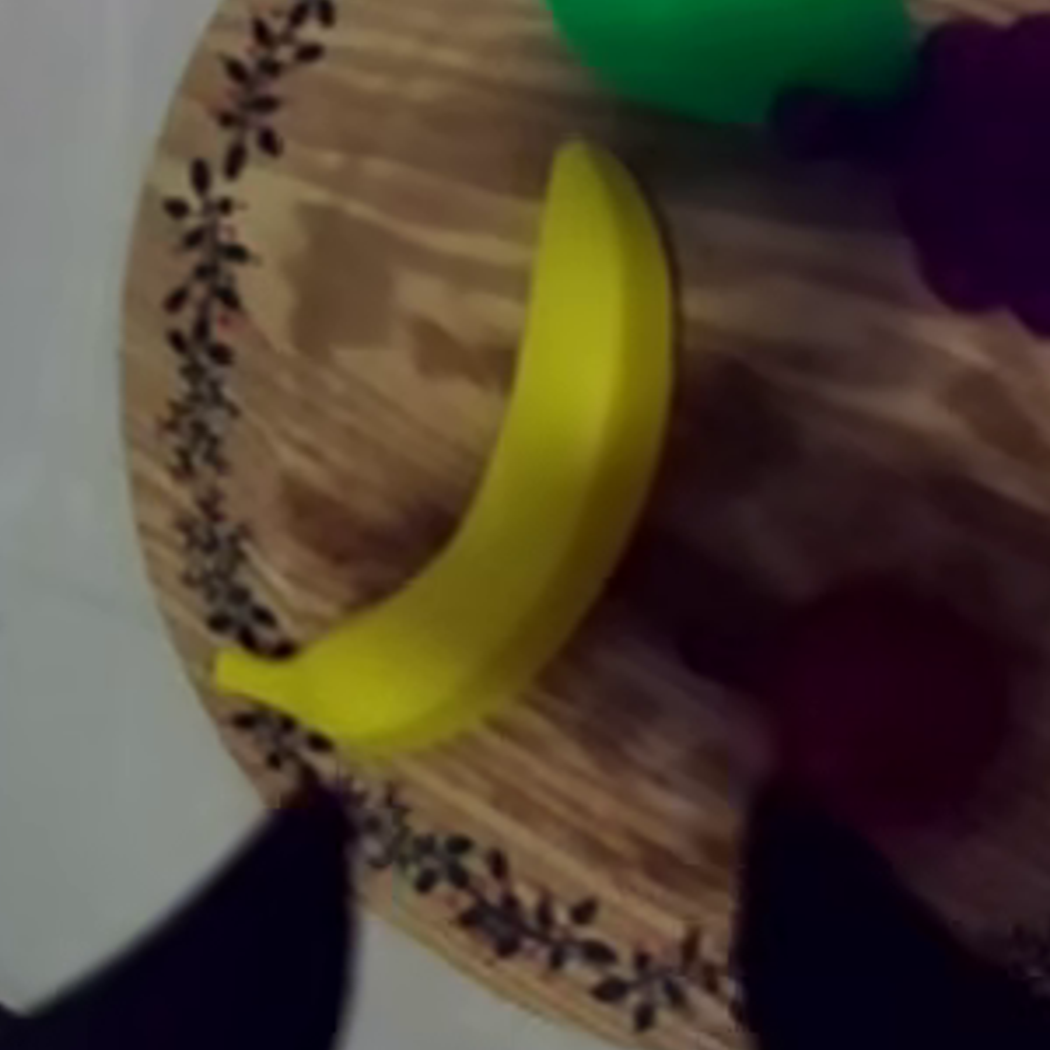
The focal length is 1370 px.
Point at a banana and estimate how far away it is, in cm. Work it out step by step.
Location: (432, 656)
Edge pixels: (332, 739), (663, 249)
Span in the image = sqrt((663 - 332)^2 + (739 - 249)^2) = 591 px
True span ≈ 12.5 cm
Depth = focal length * true span / span in the image = 1370 * 12.5 / 591 = 29.0 cm
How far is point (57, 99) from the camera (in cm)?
33.0
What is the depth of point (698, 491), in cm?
28.9
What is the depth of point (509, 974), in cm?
31.4
